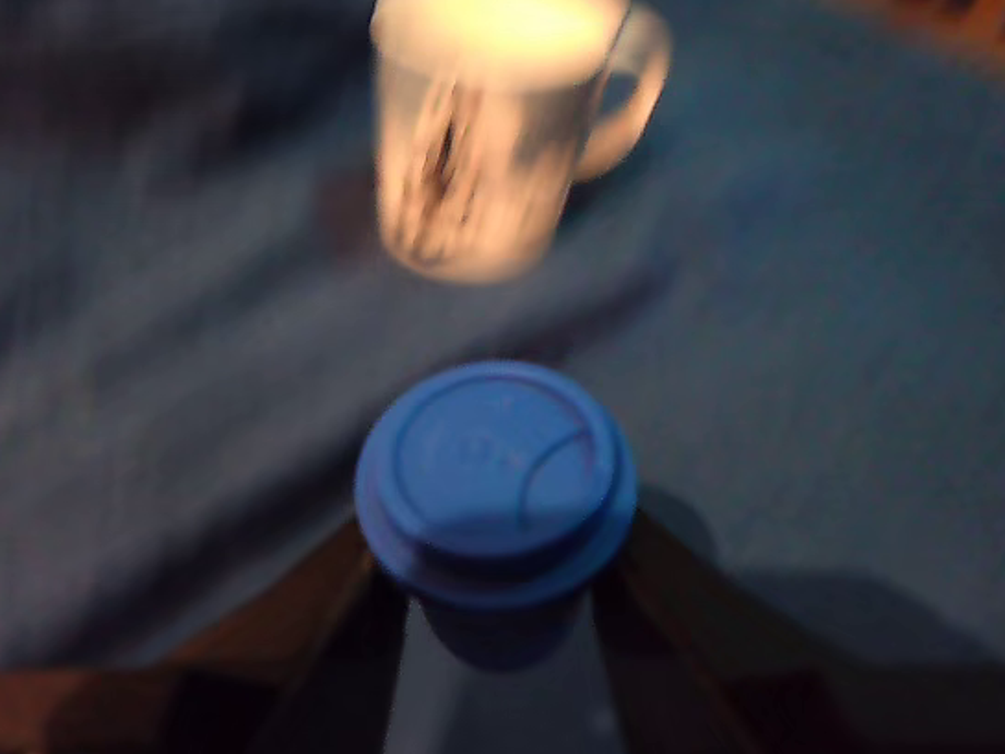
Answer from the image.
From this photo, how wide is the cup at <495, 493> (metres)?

Somewhere near 0.034 m.

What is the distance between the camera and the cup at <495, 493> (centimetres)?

It's 9.7 cm away.

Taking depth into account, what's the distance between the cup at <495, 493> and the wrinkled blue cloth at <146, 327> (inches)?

About 7.2 in apart.

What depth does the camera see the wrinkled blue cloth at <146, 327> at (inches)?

Estimated at 9.9 in.

